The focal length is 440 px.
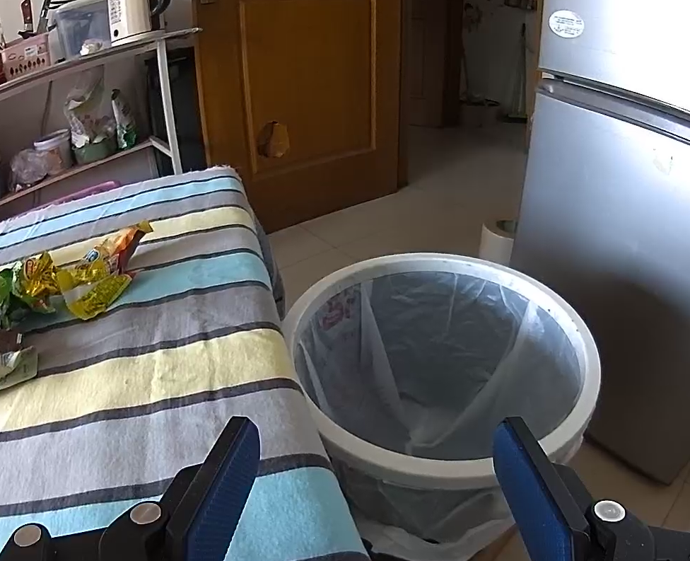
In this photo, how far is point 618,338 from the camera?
0.59 m

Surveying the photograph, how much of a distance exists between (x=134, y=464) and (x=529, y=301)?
0.33 m

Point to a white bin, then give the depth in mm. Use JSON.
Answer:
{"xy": [447, 365], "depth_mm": 449}

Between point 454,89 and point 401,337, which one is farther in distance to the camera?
point 454,89

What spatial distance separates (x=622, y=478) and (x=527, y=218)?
20.50 inches

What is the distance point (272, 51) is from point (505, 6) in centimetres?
272.0

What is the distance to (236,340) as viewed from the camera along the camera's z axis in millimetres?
250

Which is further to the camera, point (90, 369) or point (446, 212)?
point (446, 212)

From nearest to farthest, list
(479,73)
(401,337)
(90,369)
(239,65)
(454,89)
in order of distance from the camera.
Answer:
1. (90,369)
2. (401,337)
3. (239,65)
4. (454,89)
5. (479,73)

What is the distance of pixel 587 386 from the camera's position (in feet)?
0.84

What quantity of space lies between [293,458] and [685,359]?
0.62m

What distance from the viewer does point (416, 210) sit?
164.5 cm

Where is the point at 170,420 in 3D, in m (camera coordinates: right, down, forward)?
(-0.089, 0.069, 0.199)

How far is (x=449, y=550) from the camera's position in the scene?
0.750 ft

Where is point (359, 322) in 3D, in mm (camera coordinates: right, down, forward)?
(14, 39, 409)

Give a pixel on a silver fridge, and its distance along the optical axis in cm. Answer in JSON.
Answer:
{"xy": [681, 195], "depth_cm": 44.1}

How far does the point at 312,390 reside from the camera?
1.073ft

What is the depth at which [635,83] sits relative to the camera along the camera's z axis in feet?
1.47

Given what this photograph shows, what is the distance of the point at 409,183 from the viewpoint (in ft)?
6.23
